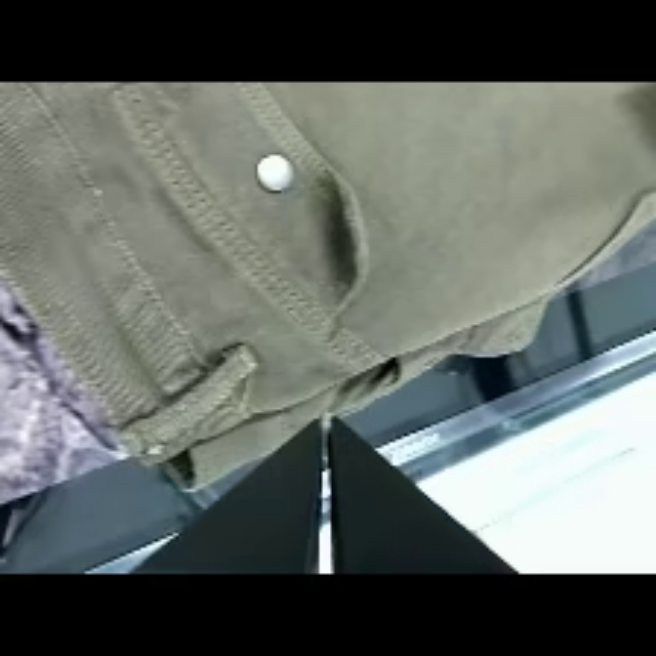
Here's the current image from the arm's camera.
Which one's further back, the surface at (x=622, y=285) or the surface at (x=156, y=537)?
surface at (x=622, y=285)
